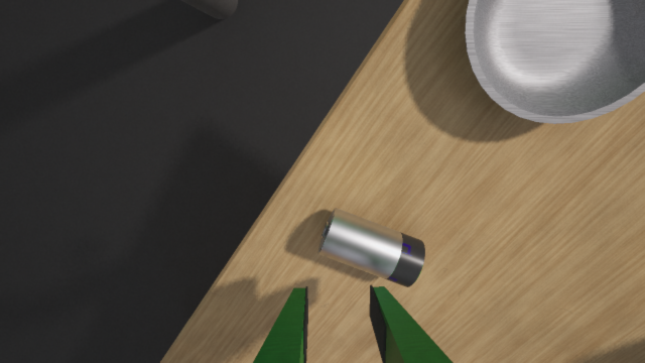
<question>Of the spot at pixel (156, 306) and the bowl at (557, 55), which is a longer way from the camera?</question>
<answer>It's the spot at pixel (156, 306).</answer>
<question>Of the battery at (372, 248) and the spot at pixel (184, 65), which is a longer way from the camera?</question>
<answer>It's the spot at pixel (184, 65).</answer>
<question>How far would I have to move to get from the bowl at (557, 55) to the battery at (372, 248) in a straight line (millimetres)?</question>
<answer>120 mm or so.</answer>
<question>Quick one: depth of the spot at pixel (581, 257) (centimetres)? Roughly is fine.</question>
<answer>Its depth is about 16 cm.</answer>
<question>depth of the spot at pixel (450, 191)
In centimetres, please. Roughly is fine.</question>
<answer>About 16 cm.</answer>
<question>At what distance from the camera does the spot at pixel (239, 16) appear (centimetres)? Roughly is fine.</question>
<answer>I'd estimate 71 cm.</answer>
